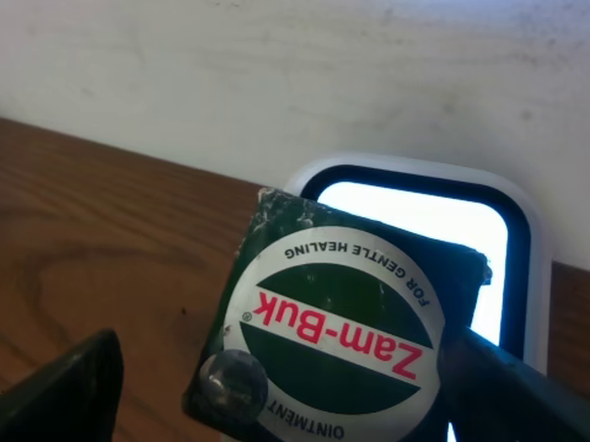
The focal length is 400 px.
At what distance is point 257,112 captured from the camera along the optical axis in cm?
21.9

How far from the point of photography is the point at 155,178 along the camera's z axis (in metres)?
0.266

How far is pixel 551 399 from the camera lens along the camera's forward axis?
0.063 metres

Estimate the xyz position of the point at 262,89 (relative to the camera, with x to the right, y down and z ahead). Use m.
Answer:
(-0.017, -0.068, 0.205)

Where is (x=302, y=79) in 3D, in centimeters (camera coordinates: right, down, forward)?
(0.4, -6.8, 19.2)

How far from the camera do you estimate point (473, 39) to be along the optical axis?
0.498 feet

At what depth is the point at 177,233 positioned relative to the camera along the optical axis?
0.237 metres

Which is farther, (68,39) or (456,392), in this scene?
(68,39)

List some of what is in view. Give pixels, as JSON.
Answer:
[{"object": "Zam-Buk tin", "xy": [334, 332]}, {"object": "lit scanner window", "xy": [446, 219]}]

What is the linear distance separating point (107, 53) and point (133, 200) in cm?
8.9

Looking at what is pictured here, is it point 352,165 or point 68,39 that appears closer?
point 352,165

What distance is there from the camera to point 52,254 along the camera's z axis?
23.2 centimetres

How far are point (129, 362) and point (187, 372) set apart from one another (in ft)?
0.099

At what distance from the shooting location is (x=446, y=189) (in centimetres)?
13.8

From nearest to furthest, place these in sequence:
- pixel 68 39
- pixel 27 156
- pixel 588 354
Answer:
pixel 588 354 < pixel 68 39 < pixel 27 156

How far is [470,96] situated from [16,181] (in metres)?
0.291

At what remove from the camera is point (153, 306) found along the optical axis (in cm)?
20.9

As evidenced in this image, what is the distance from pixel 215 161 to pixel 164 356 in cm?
12.8
